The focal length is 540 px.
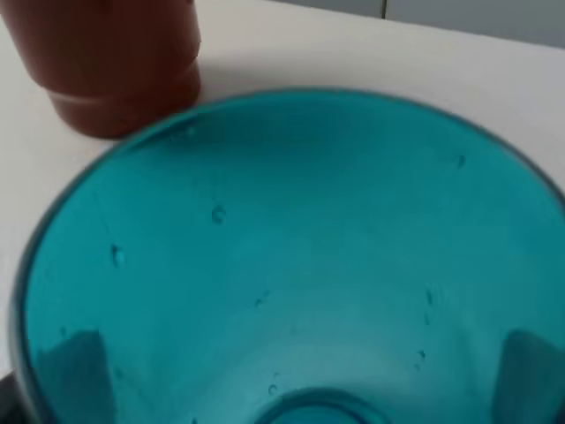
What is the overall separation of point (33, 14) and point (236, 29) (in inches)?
4.90

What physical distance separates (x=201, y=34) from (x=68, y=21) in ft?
0.353

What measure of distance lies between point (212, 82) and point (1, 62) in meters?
0.114

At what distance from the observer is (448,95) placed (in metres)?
0.246

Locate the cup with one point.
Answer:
(291, 248)

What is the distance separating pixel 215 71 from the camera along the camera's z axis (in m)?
0.266

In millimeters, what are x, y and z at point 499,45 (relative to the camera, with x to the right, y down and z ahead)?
(106, -83, 268)

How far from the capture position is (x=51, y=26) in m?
0.188

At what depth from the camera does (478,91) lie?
0.247 meters

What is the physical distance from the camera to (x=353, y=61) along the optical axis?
26.7 centimetres

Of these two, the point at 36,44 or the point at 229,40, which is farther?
the point at 229,40

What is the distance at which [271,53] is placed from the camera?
27.4cm

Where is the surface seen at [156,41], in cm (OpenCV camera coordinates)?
(-4.9, -6.6, 20.7)

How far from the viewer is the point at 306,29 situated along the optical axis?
28.7cm

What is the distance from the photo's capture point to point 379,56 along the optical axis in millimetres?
268

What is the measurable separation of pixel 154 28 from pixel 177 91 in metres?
0.035
